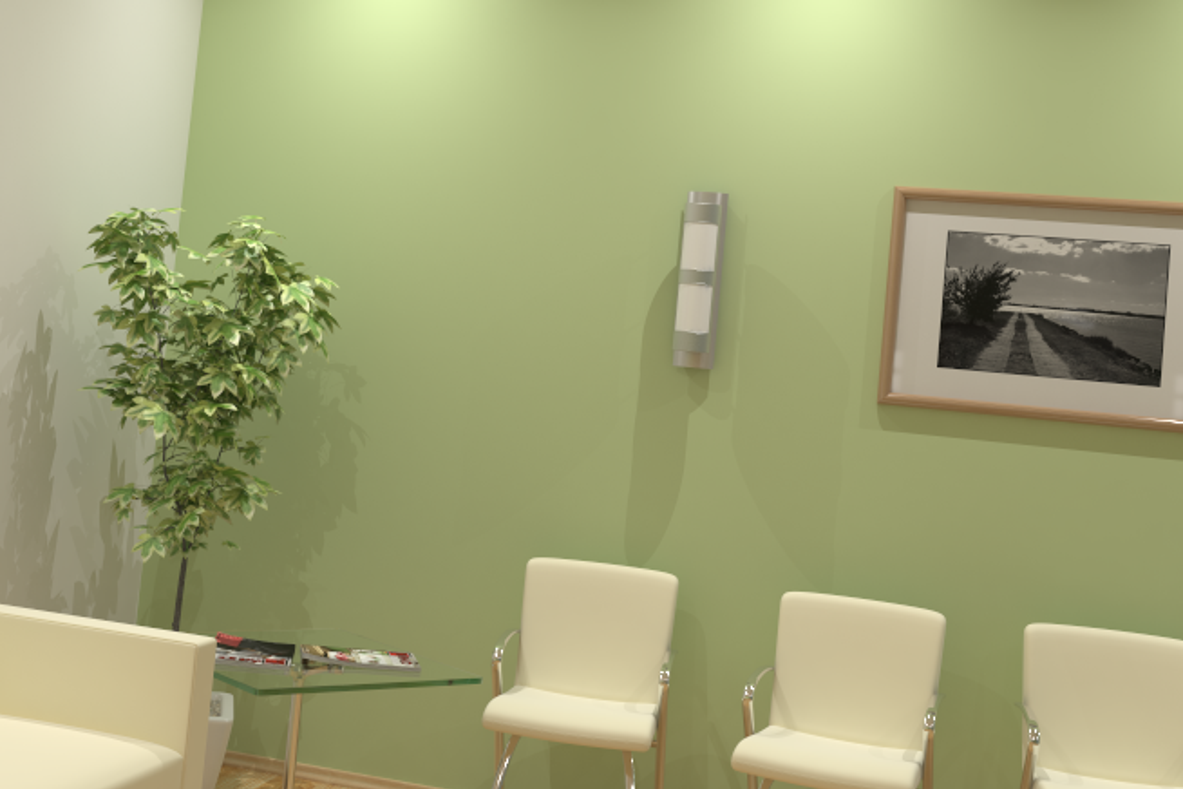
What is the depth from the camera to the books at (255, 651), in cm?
444.7
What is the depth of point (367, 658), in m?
4.521
